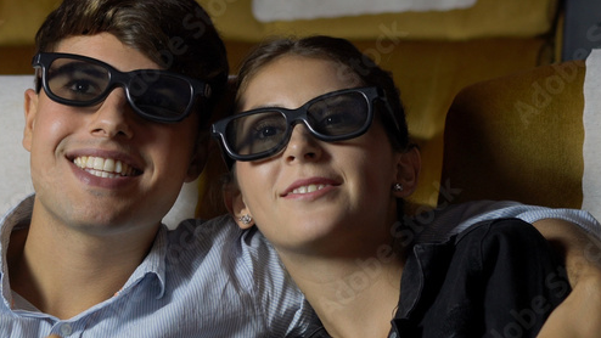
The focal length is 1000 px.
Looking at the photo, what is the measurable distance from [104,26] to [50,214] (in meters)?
0.24

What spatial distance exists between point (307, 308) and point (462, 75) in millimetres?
735

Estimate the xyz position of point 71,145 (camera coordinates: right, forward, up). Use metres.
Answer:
(-0.27, 1.16, 0.03)

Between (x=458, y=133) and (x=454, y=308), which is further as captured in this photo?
(x=458, y=133)

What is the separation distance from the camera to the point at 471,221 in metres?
1.19

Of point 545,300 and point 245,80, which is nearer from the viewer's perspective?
point 545,300

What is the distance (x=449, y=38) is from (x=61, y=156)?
0.98 meters

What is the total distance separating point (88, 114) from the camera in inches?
46.2

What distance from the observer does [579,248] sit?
3.57 ft

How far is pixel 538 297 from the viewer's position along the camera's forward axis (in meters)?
1.06

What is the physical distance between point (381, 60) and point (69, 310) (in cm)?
90

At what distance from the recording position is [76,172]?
1152 mm

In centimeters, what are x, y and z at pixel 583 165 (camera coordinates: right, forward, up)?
(34, 124, 0)

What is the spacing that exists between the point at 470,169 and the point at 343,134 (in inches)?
8.8

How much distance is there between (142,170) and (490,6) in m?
0.97

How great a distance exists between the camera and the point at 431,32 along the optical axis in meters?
1.94

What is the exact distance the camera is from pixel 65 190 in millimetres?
1153

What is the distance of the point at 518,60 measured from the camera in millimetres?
1861

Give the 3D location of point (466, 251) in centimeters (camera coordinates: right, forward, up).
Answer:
(18, 110, -9)

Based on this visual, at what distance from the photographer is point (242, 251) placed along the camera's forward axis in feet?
4.21
